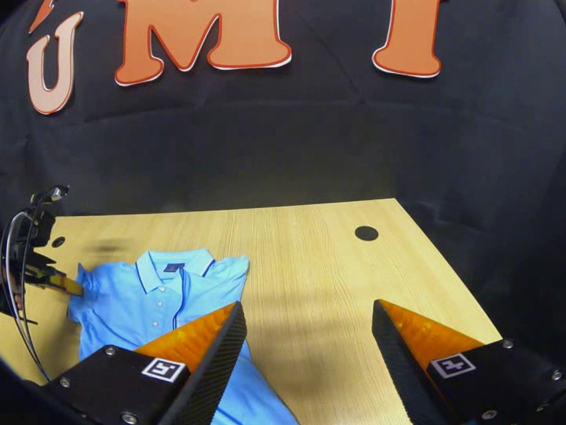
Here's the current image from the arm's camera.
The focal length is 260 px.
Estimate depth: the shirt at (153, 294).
approximately 397 millimetres
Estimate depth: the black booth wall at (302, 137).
approximately 502 millimetres
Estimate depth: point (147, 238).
approximately 540 millimetres
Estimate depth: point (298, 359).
approximately 288 millimetres
